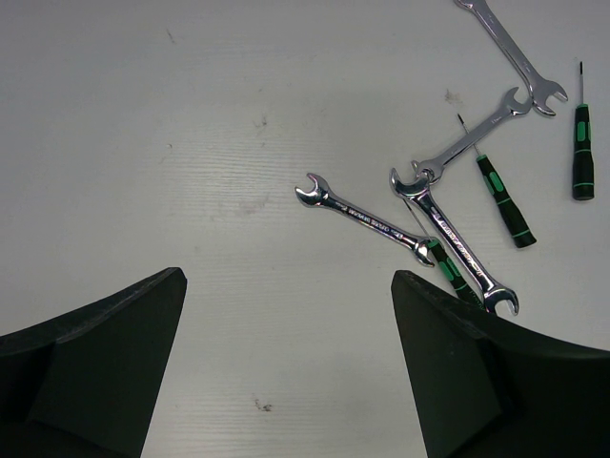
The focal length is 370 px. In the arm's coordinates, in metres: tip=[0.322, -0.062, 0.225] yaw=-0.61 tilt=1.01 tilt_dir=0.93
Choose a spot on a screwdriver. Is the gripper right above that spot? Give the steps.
Screwdriver: at (516, 223)
Where the gripper would land: (285, 280)
Error right in the picture ≈ 0.221 m
Error up in the picture ≈ 0.054 m
Picture right, in the arm's axes = (cos(yaw), sin(yaw)) = (cos(-0.61), sin(-0.61)) = (0.820, -0.573)
Picture up, in the arm's axes = (-sin(yaw), cos(yaw)) = (0.573, 0.820)
Move = error right × picture right + error up × picture up = 0.221 × (0.820, -0.573) + 0.054 × (0.573, 0.820) = (0.212, -0.082) m
Target = tip + move = (0.322, -0.062) + (0.212, -0.082) = (0.534, -0.144) m
Length of the move = √(0.212² + (-0.082)²) = 0.227 m
Lined up (within 0.02 m)? 0.227 ≥ 0.02, so no
